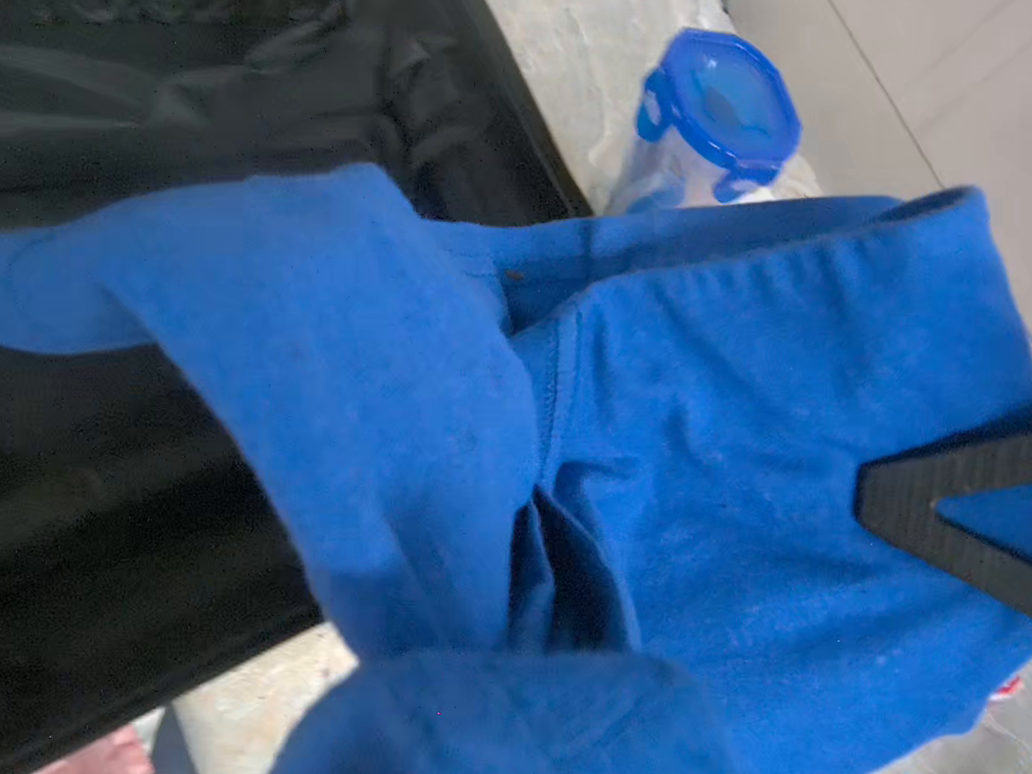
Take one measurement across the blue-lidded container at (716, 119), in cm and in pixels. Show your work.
Physical span: about 8.0 cm
Edge pixels: (638, 114), (787, 159)
Span in pixels = sqrt((787 - 638)^2 + (159 - 114)^2) = 156 px
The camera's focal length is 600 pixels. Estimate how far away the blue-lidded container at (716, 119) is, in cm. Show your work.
Distance from the camera = focal length * physical span / span in pixels = 600 * 8.0 / 156 = 30.8 cm
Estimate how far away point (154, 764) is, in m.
0.259
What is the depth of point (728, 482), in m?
0.143
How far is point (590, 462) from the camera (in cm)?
13.6
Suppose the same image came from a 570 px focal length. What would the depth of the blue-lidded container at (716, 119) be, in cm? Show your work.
Distance from the camera = focal length * physical span / span in pixels = 570 * 8.0 / 156 = 29.2 cm
